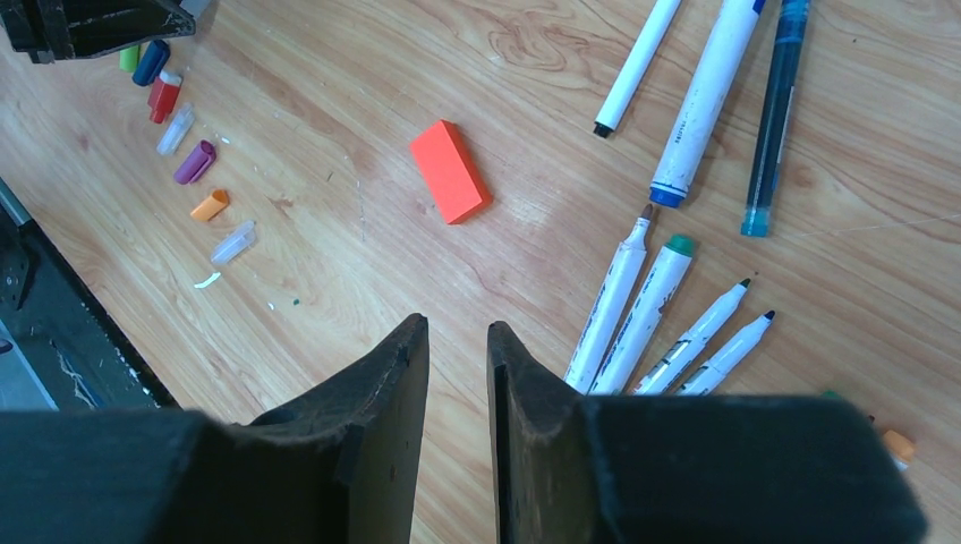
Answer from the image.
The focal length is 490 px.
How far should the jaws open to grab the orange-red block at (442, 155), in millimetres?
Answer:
roughly 26 millimetres
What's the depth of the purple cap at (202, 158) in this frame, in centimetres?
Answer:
Estimated at 35.0 centimetres.
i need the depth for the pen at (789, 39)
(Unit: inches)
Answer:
About 7.3 inches.
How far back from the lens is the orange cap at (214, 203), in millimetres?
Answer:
Close to 348 millimetres.
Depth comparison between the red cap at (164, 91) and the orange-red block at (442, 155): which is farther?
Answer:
That's the red cap.
